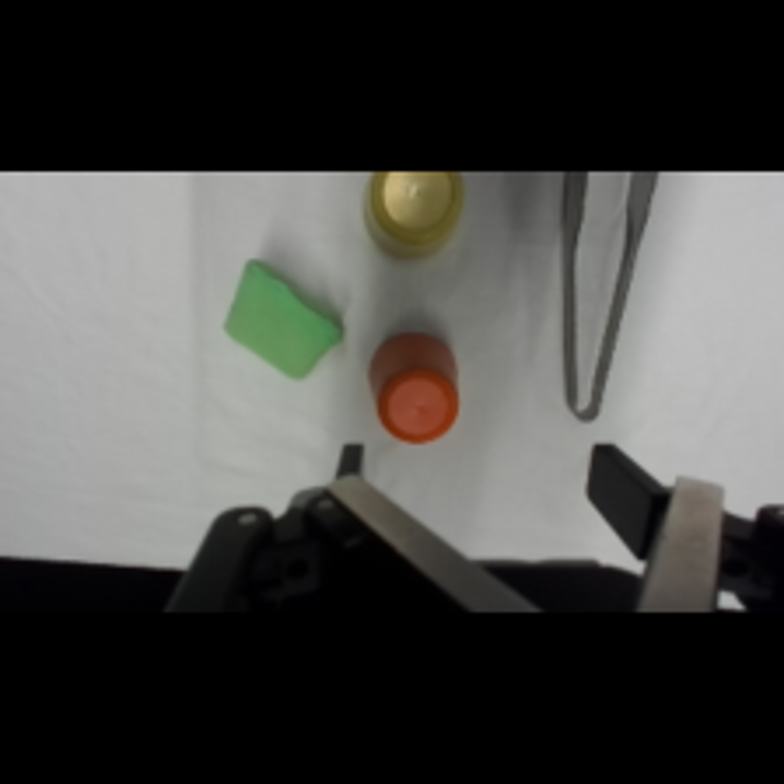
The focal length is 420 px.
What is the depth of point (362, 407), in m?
0.391
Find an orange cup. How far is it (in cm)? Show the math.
Pixel: (411, 376)
Opposite edges: (372, 388), (456, 388)
Span in the image = 456 - 372 = 84 px
True span ≈ 6.2 cm
Distance from the camera = focal length * true span / span in the image = 420 * 6.2 / 84 = 31.0 cm
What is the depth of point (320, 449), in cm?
40.3
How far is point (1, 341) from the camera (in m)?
0.370
